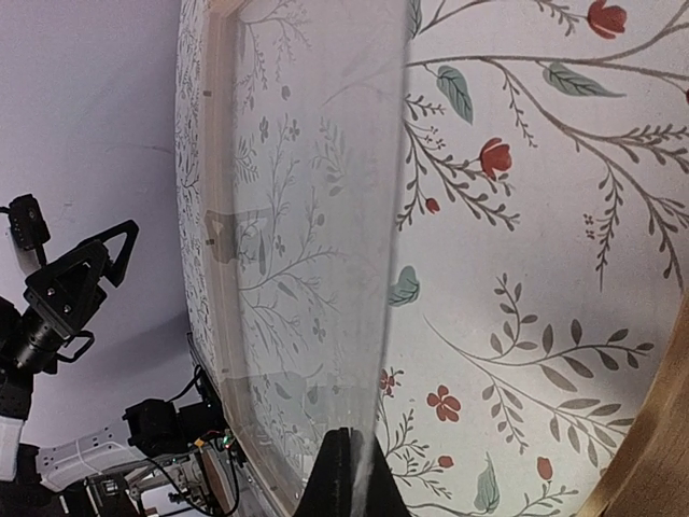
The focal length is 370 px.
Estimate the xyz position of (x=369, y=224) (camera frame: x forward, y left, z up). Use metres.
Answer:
(0.156, -0.010, 0.014)

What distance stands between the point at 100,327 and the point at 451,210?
0.694 metres

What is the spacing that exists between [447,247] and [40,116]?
665 millimetres

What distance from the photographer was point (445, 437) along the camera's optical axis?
0.441ft

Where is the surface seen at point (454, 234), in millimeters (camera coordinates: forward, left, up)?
(118, -36, 7)

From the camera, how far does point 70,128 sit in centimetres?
46.9

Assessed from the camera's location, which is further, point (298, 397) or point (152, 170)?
point (152, 170)

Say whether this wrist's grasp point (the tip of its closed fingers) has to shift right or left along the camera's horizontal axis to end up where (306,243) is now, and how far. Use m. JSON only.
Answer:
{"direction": "left", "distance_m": 0.024}

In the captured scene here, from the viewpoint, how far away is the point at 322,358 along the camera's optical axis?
21.0 centimetres

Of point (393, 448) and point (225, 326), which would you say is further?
point (225, 326)

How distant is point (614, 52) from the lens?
0.208ft

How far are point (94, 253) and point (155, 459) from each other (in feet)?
1.281

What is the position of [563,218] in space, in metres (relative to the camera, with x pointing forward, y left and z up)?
(0.086, -0.058, 0.010)

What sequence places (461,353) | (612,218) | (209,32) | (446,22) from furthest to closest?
(209,32) > (461,353) > (446,22) > (612,218)

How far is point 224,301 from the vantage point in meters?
0.331

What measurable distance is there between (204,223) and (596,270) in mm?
298

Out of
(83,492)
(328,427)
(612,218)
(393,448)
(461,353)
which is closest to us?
(612,218)

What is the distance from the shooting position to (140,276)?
0.607 m

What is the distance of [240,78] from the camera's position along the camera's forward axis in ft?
0.849

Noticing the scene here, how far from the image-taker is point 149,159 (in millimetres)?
567

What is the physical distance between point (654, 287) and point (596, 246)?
0.061ft

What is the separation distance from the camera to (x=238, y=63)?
0.257 meters

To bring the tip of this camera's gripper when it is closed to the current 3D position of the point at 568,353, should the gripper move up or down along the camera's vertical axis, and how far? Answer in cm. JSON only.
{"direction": "up", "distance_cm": 2.5}

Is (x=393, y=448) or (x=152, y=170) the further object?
(x=152, y=170)

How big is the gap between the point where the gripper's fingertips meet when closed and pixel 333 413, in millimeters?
127

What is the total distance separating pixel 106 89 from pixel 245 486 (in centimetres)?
70.5

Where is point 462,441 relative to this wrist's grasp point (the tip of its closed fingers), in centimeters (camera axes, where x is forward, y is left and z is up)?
(3.3, -4.4, -2.0)
